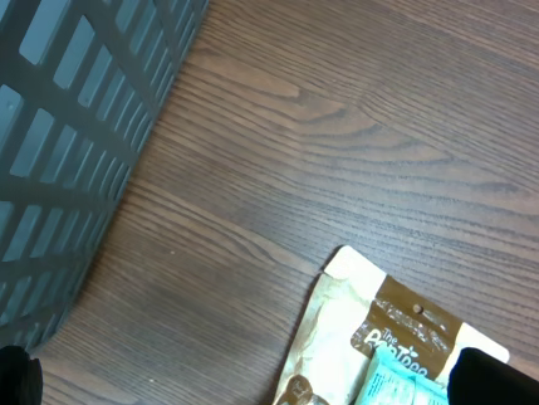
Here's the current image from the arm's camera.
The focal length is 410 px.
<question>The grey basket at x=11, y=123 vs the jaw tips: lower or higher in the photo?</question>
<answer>higher</answer>
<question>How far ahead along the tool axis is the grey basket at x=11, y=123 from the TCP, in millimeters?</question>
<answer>approximately 73 mm</answer>
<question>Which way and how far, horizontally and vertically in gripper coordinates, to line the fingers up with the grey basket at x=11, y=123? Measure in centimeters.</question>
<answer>7.6 cm to the left; 4.2 cm up</answer>
